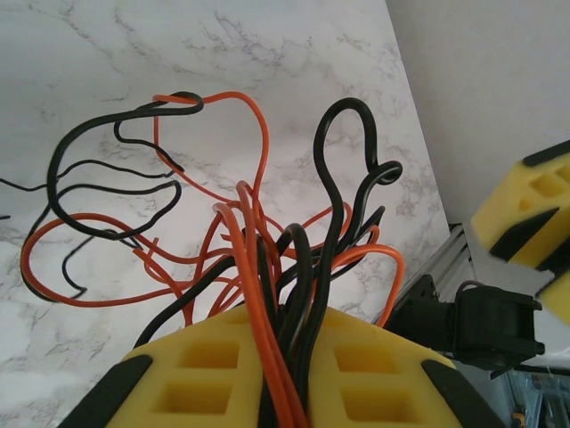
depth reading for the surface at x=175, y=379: 5.9 centimeters
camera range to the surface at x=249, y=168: 32.8 centimeters
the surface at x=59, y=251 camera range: 21.0 centimeters
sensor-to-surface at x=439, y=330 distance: 42.0 centimeters
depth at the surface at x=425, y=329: 43.2 centimeters
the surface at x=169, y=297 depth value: 25.5 centimeters
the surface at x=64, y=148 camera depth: 21.7 centimeters
